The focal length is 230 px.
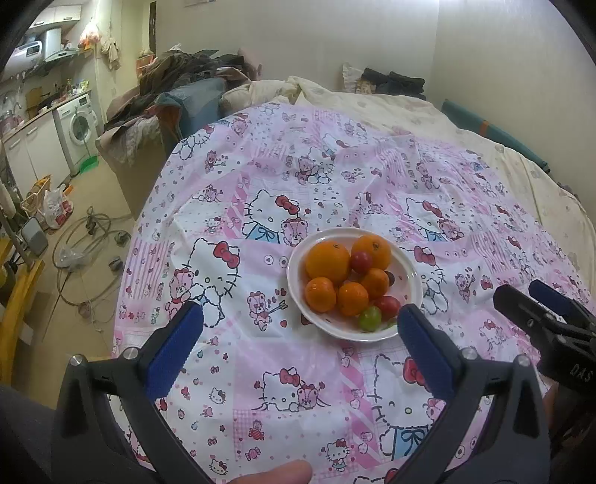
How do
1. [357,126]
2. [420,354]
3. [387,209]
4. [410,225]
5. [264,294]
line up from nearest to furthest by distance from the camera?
[420,354] → [264,294] → [410,225] → [387,209] → [357,126]

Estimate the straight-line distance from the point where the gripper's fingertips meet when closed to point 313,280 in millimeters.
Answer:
153

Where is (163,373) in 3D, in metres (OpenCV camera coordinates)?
(-0.050, 0.050, 0.063)

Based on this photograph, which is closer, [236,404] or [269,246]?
[236,404]

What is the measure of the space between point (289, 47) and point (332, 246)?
4.880 feet

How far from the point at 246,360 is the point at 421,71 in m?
2.050

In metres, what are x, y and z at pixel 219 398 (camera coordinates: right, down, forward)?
(-0.081, 0.162, 0.182)

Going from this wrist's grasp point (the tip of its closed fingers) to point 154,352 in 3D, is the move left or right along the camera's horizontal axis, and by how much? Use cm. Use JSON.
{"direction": "left", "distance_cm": 5.2}

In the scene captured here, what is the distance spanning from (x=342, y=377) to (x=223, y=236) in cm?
25.3

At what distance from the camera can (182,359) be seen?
3.10 inches

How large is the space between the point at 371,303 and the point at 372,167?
355 mm

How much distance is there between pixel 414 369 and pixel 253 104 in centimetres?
92.7

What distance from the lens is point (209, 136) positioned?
0.443m

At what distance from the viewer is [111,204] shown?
3.708 feet

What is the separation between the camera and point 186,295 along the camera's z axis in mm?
254

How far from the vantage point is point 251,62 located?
39.79 inches

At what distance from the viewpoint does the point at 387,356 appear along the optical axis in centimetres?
24.4

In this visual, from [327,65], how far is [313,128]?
3.466 feet

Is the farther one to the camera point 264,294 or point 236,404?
point 264,294

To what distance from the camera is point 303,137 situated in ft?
1.862

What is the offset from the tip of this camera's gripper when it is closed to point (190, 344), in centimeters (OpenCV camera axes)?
(-5.0, 1.4, -4.2)

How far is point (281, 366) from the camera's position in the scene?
0.741 ft

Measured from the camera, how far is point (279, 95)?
2.701ft

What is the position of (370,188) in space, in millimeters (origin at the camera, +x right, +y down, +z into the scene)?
(151, -108, 465)

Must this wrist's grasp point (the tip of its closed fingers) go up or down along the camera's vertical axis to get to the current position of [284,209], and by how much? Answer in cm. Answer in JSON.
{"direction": "up", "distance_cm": 8.7}

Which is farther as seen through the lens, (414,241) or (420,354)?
(414,241)

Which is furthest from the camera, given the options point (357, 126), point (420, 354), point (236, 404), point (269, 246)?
point (357, 126)
